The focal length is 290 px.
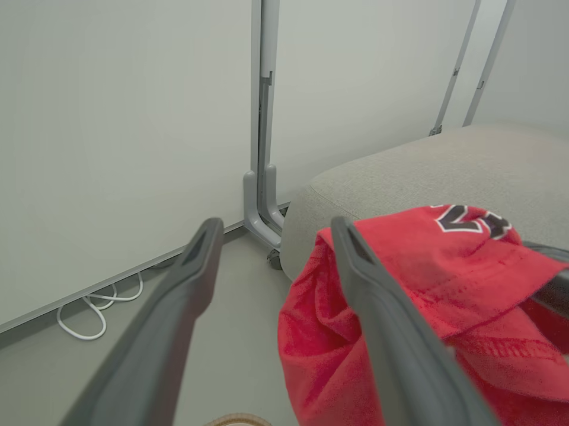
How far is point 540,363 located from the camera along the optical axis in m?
0.091

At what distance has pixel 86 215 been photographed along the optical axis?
58.5 centimetres

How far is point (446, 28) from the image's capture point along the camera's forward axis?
113.1 centimetres

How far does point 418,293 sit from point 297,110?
799 mm

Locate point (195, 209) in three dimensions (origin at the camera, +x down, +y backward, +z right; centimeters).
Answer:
(-0.9, -76.2, -23.3)

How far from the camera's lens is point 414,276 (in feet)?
0.375

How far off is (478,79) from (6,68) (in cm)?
160.8

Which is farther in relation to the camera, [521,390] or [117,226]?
[117,226]

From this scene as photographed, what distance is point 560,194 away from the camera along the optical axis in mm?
520

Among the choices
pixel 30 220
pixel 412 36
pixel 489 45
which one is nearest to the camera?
pixel 30 220

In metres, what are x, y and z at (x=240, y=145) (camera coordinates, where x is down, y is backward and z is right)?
(-0.181, -0.765, -0.116)

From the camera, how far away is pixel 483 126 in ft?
3.182

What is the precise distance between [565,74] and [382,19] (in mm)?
762

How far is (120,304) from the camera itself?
28.26 inches

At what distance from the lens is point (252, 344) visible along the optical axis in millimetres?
653

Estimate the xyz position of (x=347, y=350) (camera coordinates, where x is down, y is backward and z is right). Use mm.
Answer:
(60, -127, 28)

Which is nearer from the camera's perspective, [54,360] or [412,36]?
[54,360]

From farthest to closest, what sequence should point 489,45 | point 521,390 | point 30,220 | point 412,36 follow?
point 489,45 > point 412,36 > point 30,220 > point 521,390

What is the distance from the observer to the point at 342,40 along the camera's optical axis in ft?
2.681

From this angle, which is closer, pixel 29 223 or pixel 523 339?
pixel 523 339

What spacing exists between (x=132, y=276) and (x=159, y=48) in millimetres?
581

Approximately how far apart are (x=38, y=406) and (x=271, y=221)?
0.676m

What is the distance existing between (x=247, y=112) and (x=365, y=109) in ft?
1.706
